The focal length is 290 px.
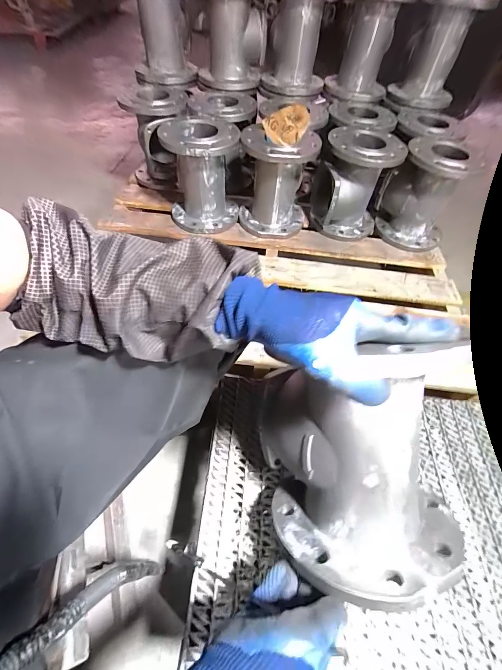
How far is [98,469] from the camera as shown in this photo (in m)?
0.32

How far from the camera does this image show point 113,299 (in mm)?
237

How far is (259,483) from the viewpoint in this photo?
1.507 ft

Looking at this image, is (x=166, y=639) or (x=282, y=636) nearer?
(x=282, y=636)

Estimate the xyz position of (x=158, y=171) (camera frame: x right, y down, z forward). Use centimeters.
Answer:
(-32.2, -56.5, 101.6)

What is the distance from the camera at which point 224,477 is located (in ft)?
1.51

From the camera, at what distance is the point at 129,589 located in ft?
1.68

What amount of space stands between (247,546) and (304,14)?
125.7 cm

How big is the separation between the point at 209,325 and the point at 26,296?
151mm

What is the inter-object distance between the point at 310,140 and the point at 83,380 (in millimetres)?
789

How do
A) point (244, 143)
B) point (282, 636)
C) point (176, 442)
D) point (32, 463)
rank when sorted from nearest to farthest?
point (282, 636) < point (32, 463) < point (176, 442) < point (244, 143)

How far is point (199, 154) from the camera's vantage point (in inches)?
28.89

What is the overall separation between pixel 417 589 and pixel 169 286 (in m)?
0.35

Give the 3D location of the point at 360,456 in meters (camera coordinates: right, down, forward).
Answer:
(0.109, 0.120, 0.290)

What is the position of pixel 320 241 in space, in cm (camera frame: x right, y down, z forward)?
(21.7, -29.0, 91.2)

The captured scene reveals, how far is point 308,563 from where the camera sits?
11.75 inches

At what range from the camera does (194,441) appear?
0.67 meters

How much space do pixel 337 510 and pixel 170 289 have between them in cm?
28.4

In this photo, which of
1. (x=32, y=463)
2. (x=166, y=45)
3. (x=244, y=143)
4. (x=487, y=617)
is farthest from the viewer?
(x=166, y=45)

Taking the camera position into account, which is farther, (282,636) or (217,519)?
(217,519)

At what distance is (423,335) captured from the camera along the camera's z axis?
24.3 cm

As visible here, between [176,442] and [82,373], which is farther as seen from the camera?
[176,442]

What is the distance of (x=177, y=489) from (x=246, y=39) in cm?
120.8
